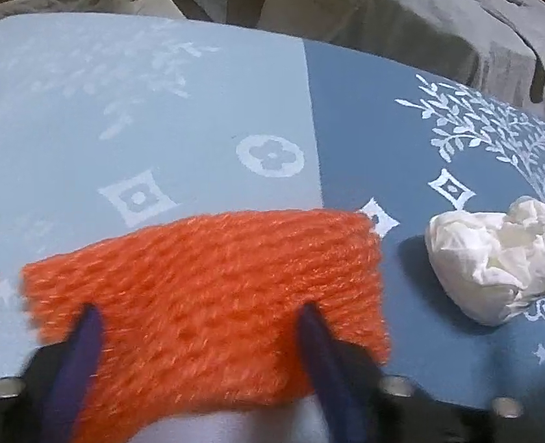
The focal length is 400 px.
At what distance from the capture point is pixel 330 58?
0.273m

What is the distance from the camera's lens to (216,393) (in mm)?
107

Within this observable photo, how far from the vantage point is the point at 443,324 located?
0.493ft

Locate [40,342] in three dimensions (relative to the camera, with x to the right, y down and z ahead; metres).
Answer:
(-0.074, 0.041, 0.110)

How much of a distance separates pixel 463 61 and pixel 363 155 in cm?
61.0

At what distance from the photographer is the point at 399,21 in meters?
0.759

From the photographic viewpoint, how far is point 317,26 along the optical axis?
1.832 feet

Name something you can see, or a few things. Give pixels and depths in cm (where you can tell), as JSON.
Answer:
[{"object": "orange foam net", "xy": [206, 317]}, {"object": "crumpled white tissue", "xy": [499, 264], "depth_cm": 14.3}, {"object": "blue tablecloth", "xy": [4, 127], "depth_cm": 16.8}]

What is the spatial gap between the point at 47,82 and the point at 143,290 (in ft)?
0.527

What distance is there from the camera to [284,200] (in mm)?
173

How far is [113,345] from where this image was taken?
0.107 m

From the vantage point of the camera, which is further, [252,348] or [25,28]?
[25,28]

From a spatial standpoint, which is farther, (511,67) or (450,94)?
(511,67)

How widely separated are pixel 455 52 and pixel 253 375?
75.6cm

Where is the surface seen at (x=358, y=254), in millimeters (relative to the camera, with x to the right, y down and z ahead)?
(32, 12, 142)

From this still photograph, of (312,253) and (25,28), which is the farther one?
(25,28)

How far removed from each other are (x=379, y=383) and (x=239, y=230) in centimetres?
7.4

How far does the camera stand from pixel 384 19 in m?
0.796
